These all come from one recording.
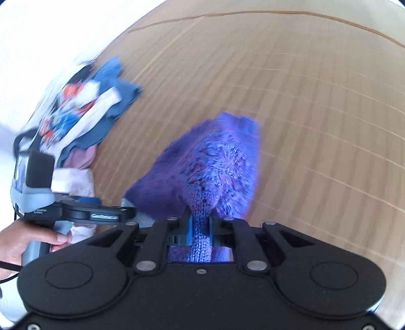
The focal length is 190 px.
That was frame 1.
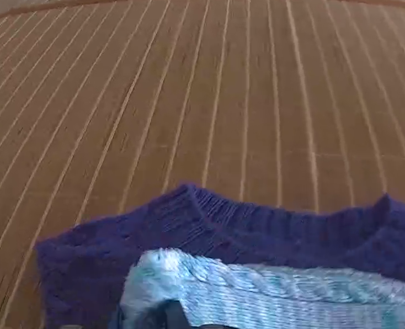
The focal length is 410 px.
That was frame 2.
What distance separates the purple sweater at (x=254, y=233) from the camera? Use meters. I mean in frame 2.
about 0.226 m
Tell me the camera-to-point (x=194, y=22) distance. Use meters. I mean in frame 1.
about 0.506 m
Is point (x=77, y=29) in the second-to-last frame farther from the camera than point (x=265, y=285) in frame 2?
yes
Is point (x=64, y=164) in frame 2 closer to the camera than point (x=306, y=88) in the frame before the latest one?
no
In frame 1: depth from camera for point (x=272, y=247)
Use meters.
about 0.075 m
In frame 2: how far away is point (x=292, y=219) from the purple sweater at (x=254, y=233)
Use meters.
about 0.024 m
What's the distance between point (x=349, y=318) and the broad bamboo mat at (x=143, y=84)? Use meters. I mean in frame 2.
about 0.285 m
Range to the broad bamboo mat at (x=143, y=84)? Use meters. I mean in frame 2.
about 0.387 m
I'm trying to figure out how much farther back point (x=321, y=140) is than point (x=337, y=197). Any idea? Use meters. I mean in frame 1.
about 0.033 m
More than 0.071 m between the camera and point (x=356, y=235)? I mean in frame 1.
yes
